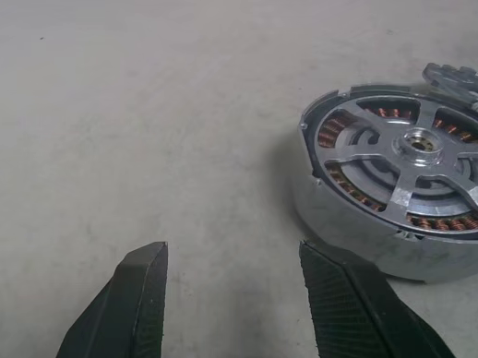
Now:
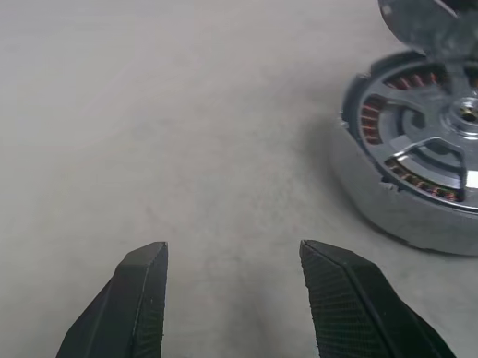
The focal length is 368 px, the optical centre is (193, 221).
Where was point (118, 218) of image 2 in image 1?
[63, 244]
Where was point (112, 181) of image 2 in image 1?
[59, 203]
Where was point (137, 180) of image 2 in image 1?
[87, 202]
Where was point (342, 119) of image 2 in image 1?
[302, 140]
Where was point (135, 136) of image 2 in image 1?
[88, 154]
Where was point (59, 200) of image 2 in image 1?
[0, 224]
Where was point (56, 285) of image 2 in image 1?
out of view
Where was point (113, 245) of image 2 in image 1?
[55, 276]
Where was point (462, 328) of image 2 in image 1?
out of view
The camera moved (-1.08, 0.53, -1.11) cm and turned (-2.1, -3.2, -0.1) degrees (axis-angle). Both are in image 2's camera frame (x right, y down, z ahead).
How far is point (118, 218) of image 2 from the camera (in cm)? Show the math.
In image 1: (63, 244)
Lens distortion: small
Without the rotation = (63, 244) rotated by (2.1, 3.2, 0.1) degrees = (86, 230)
Shift in x = 86 - 118 = -32 px
Pixels from centre = 86 - 193 = -107 px
Depth = (focal length * move right - pixels from centre * move ahead) / shift = (368 * (-1.08) - (-107) * (-1.11)) / (-32) = (-397.44 - 118.77) / (-32) = -516.21 / (-32) = 16.1 cm
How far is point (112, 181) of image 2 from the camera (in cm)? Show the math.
In image 1: (59, 203)
Lens distortion: small
Without the rotation = (59, 203) rotated by (2.1, 3.2, 0.1) degrees = (82, 190)
Shift in x = 82 - 112 = -30 px
Pixels from centre = 82 - 193 = -111 px
Depth = (focal length * move right - pixels from centre * move ahead) / shift = (368 * (-1.08) - (-111) * (-1.11)) / (-30) = (-397.44 - 123.21) / (-30) = -520.65 / (-30) = 17.4 cm
